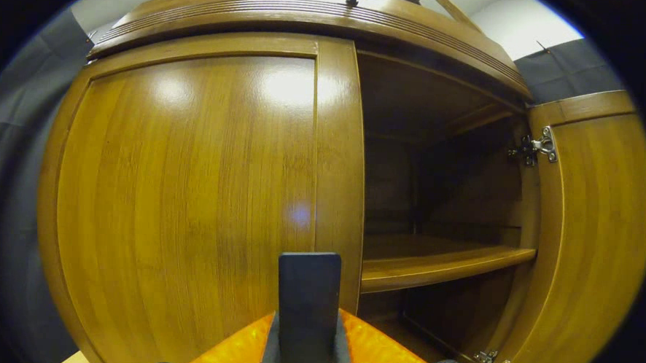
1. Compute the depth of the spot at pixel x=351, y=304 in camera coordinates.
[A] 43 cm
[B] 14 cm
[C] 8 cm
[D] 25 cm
B
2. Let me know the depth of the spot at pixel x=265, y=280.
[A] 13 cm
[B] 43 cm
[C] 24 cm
A
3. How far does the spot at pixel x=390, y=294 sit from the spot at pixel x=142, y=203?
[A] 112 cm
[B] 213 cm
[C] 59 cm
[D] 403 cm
C
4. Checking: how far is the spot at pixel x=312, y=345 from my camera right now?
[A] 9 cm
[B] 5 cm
A
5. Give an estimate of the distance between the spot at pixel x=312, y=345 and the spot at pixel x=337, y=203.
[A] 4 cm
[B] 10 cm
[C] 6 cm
B
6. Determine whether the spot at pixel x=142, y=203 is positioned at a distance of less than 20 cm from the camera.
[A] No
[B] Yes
B
